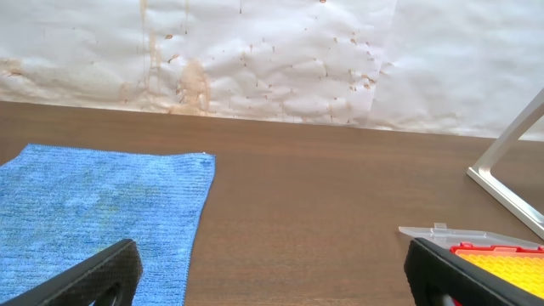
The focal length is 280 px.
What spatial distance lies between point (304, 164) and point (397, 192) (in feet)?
0.502

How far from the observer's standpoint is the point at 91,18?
20.18 inches

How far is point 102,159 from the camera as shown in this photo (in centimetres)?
42.4

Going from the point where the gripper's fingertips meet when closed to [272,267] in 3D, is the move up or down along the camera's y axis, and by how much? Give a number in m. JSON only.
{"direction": "down", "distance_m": 0.085}

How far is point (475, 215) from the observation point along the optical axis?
15.80 inches

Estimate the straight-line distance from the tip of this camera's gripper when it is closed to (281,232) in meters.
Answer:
0.249

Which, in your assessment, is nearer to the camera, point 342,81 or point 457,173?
point 457,173

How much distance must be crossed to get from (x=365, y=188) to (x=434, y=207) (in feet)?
0.334

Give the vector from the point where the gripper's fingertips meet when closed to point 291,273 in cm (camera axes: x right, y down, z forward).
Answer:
(2.6, 9.0, 19.3)

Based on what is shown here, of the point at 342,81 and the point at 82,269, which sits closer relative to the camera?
the point at 82,269

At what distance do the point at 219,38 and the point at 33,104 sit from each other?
422 mm

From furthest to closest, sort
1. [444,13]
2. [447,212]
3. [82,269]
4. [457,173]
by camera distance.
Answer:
[444,13]
[457,173]
[447,212]
[82,269]

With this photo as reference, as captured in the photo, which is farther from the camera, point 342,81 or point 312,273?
point 342,81

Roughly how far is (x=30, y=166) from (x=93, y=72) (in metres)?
0.250

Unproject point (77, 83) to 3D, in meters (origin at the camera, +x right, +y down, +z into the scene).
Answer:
(-0.392, -0.147, 0.569)

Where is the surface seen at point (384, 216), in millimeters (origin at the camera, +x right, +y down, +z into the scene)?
(164, 86, 381)

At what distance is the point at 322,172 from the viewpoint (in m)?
0.464

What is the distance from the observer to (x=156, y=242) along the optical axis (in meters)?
0.301

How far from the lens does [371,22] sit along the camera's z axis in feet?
1.777

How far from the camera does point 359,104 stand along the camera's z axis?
0.616 metres

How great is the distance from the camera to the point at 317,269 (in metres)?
0.296

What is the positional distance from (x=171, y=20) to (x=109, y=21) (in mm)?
116

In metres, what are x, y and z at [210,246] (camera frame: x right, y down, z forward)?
(-0.063, 0.103, 0.309)

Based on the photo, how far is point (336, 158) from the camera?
50.6 centimetres

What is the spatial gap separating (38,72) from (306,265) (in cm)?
63.7

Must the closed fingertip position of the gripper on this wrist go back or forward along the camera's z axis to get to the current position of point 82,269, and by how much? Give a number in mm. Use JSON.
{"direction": "back", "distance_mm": 21}

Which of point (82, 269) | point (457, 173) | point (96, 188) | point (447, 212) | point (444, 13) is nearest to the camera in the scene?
point (82, 269)
